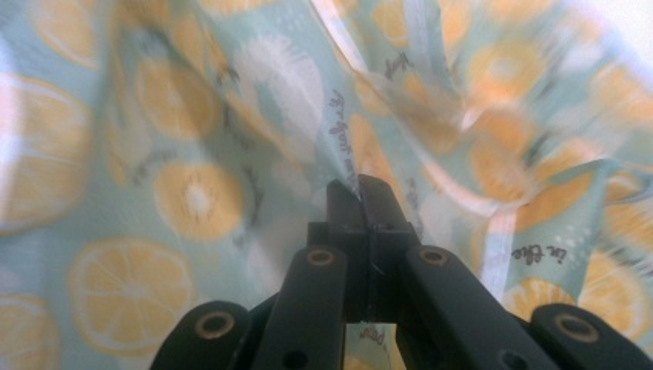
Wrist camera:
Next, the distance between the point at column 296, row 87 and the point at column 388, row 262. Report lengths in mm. 86
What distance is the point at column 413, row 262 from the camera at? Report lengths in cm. 7.1
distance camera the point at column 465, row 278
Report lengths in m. 0.066
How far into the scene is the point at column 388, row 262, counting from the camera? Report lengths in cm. 8.0
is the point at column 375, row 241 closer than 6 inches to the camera Yes.
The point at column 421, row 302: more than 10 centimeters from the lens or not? No.
